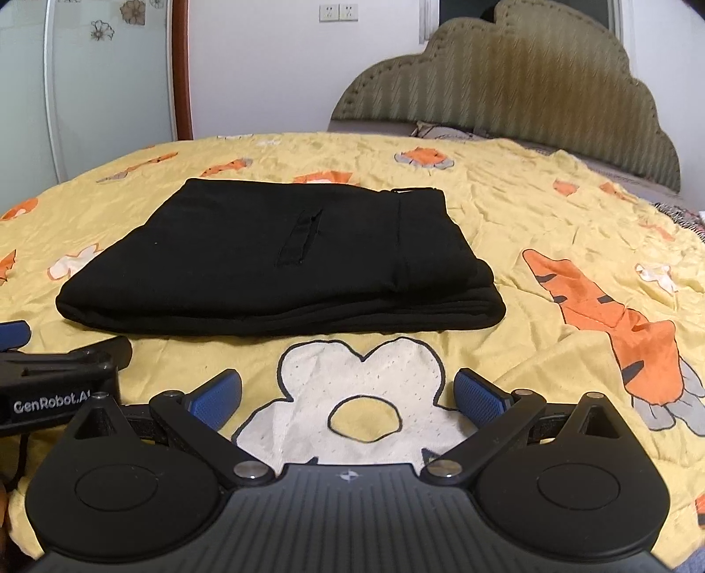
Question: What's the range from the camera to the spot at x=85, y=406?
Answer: I'd say 67 millimetres.

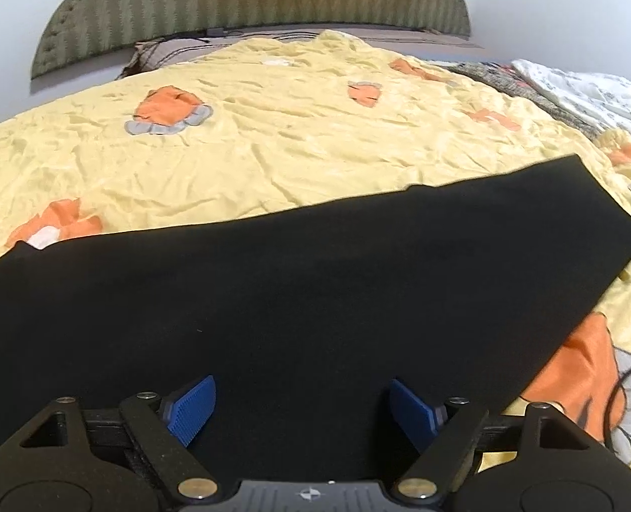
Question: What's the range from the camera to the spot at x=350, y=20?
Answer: I'd say 1418 millimetres.

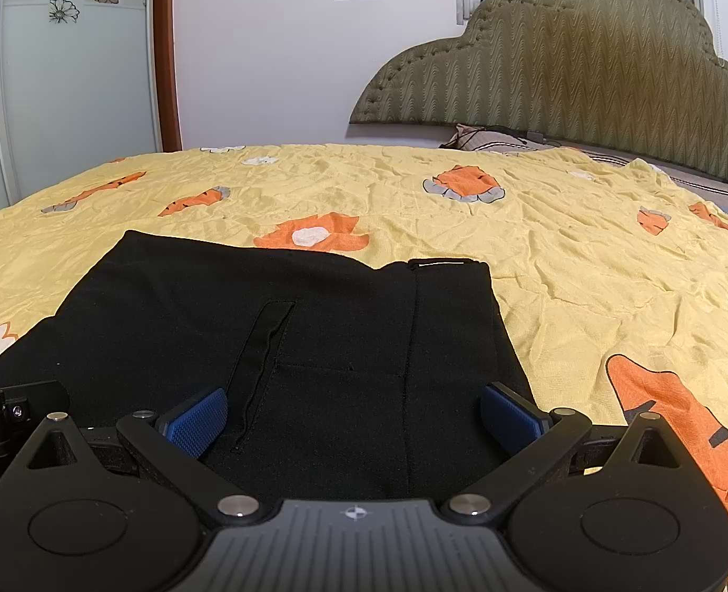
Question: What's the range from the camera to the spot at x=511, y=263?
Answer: I'd say 285 millimetres.

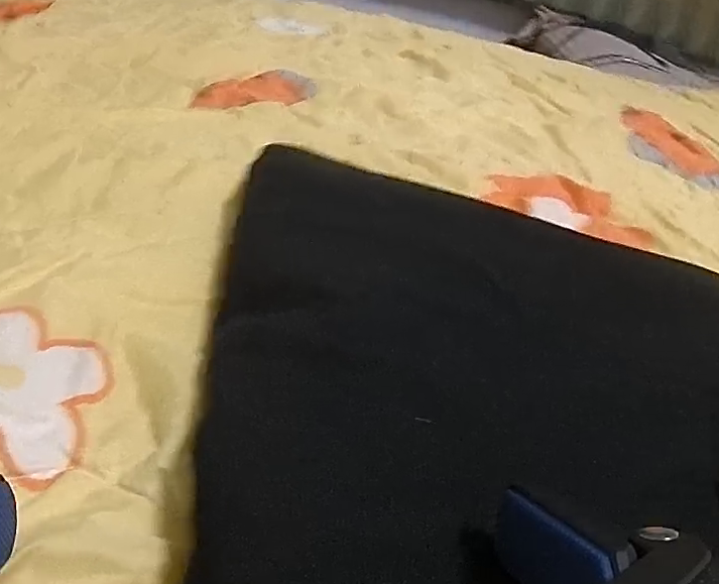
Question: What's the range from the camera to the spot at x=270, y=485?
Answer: I'd say 150 millimetres.

